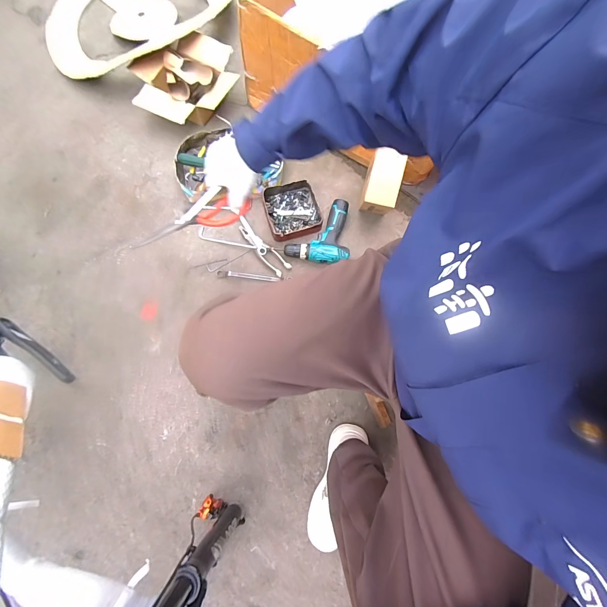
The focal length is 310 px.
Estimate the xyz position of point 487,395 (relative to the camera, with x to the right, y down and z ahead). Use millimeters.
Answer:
(127, 64, 212)

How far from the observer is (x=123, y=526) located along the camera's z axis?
0.74 meters

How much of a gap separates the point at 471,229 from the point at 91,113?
1.29 metres

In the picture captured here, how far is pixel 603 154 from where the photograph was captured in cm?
14.5

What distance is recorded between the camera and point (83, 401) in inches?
31.26

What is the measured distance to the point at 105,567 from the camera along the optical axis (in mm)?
718

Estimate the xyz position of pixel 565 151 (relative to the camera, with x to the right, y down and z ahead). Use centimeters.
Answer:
(13.9, -8.0, 16.3)

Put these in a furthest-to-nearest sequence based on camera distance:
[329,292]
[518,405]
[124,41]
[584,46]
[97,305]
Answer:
[124,41]
[97,305]
[329,292]
[518,405]
[584,46]

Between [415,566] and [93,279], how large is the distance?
3.151 feet

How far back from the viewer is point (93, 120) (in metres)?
1.01

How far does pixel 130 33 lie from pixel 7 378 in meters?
1.21

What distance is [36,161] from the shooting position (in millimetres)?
947

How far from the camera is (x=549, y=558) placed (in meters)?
0.21

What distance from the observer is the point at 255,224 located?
0.93 metres

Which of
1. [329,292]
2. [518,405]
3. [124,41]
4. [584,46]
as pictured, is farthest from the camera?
[124,41]

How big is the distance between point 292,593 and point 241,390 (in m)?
0.69

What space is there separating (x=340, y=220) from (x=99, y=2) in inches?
47.78

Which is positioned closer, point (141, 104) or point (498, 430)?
point (498, 430)

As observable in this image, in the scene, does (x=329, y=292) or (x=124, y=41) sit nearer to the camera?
(x=329, y=292)

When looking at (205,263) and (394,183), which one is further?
(205,263)

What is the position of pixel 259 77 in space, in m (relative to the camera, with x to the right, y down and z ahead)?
(-0.132, -0.674, 0.917)

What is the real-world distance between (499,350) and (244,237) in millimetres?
809

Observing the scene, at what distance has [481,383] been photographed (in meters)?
0.21
